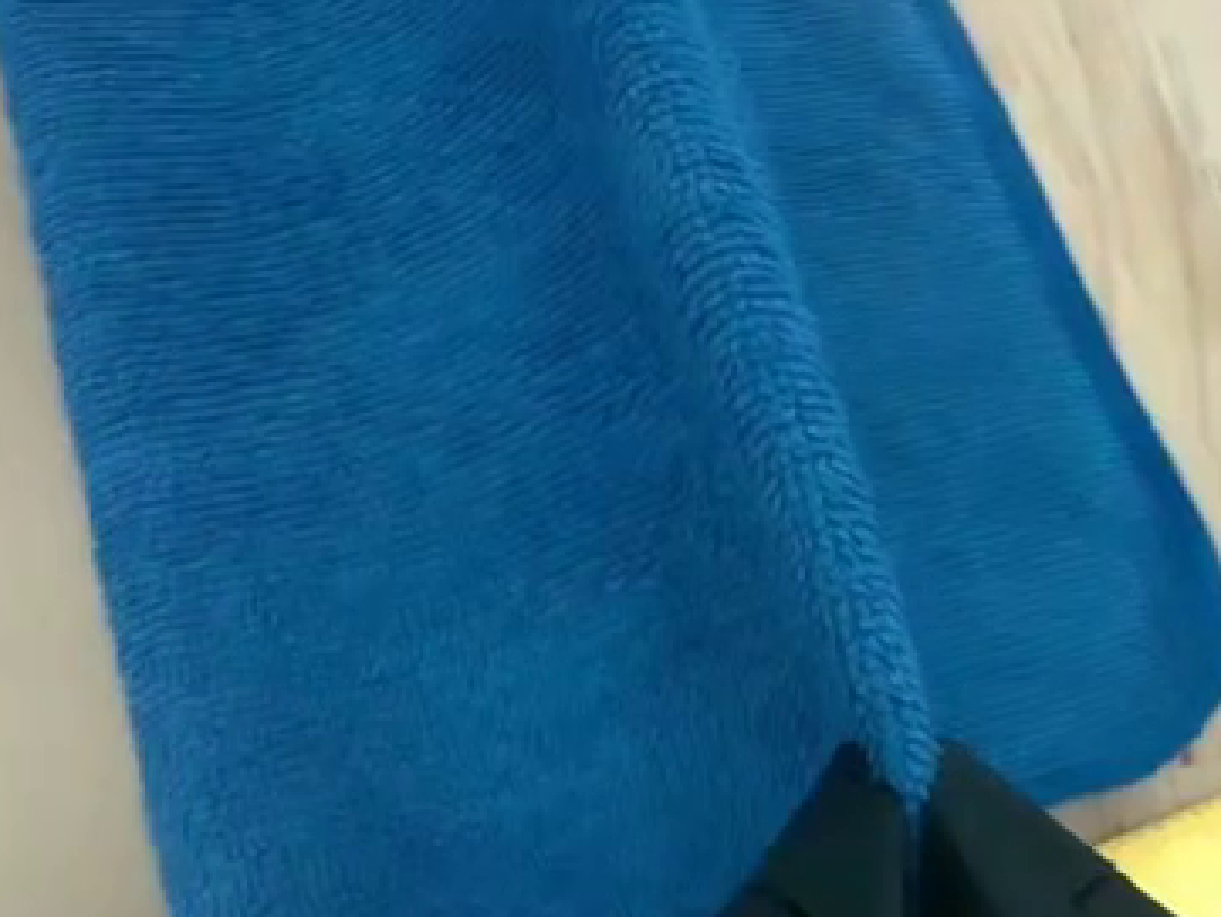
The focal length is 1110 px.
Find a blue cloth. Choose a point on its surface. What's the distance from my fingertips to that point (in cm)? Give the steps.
Where the fingertips would meet: at (879, 787), depth ≈ 10.9 cm
Blue cloth: at (627, 475), depth ≈ 15.1 cm
Forward = object depth − fingertip depth = 15.1 − 10.9 = 4.2 cm
Right of the fingertips ≈ -3.0 cm
Down from the fingertips ≈ -3.5 cm
Distance = √(forward² + right² + down²) = √(4.2² + (-3.0)² + (-3.5)²) = 6.2 cm
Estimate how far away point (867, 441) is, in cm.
16.7
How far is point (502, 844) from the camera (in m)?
0.138
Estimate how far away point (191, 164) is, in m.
0.153
